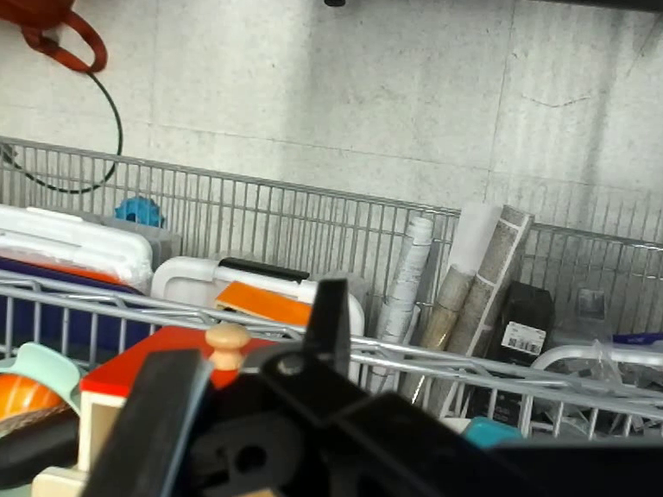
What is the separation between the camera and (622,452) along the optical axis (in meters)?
0.09

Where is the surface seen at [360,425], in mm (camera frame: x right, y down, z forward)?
(4, 25, 90)

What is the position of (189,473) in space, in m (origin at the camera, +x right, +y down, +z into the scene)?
(-0.022, 0.035, 0.102)

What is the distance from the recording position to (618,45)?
0.96 m

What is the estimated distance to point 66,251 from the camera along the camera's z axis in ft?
2.91

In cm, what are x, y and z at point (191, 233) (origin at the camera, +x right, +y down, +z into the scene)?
(-23.8, -2.7, 113.3)

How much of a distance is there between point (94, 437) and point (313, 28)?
0.87 metres

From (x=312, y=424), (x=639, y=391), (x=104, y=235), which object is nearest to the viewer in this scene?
(x=312, y=424)

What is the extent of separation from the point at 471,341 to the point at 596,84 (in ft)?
1.52

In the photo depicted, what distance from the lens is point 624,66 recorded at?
3.147ft

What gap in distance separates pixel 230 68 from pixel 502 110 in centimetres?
47.5

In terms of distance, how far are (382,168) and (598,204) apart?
37.0 centimetres

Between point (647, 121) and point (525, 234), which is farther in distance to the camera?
point (647, 121)

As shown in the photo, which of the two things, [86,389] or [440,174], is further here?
[440,174]

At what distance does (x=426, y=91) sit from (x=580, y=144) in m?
0.27

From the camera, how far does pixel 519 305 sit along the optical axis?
0.85 meters

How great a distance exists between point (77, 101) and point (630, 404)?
1.12m

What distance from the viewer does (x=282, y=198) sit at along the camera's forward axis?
1058 mm

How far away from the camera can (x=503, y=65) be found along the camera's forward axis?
1.00 metres

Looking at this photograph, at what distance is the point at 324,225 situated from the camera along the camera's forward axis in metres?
1.05

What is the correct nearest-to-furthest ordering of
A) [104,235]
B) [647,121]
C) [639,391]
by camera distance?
[639,391] → [104,235] → [647,121]

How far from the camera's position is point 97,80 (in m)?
1.19

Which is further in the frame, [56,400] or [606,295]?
[606,295]
